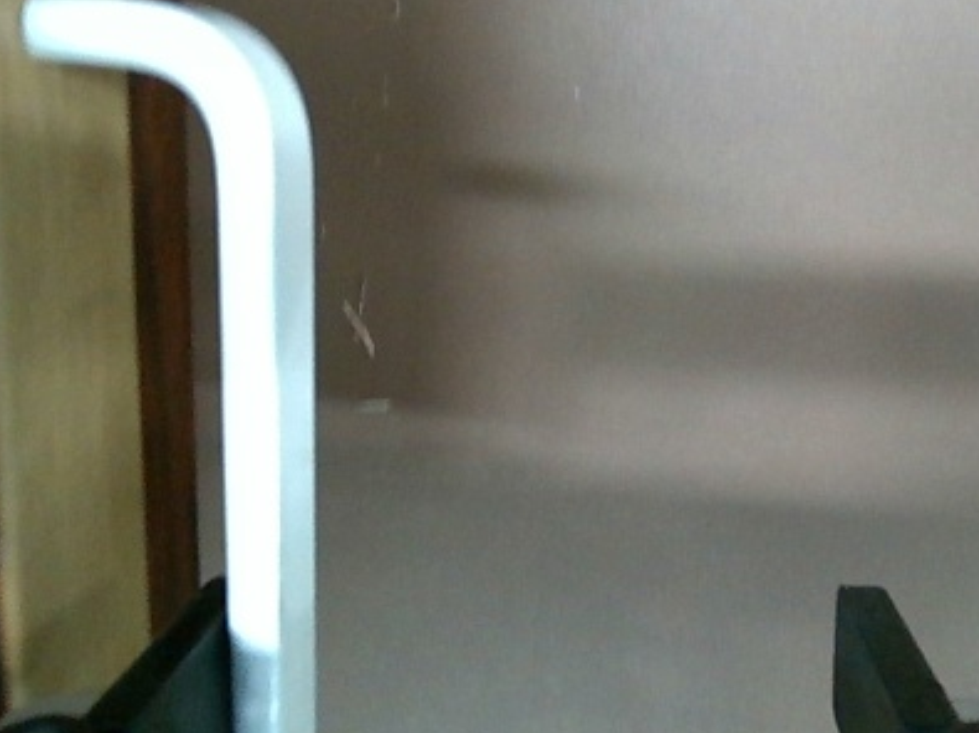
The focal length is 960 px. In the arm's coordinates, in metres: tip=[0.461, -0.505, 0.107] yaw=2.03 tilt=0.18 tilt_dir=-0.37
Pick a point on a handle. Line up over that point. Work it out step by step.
Handle: at (261, 382)
Where the gripper would land: (631, 383)
Offset right in the image ≈ -0.028 m
Offset up in the image ≈ 0.054 m
Image right, in the arm's axes = (cos(yaw), sin(yaw)) = (cos(2.03), sin(2.03)) = (-0.443, 0.896)
Image up, in the arm's axes = (-sin(yaw), cos(yaw)) = (-0.896, -0.443)
Move = offset right * image right + offset up * image up = -0.028 * (-0.443, 0.896) + 0.054 * (-0.896, -0.443) = (-0.036, -0.049) m
Goal = tip + move = (0.461, -0.505) + (-0.036, -0.049) = (0.425, -0.554) m
Length of the move = sqrt((-0.036)^2 + (-0.049)^2) = 0.061 m
Lined up already (within 0.02 m)? 0.061 >= 0.02, so no
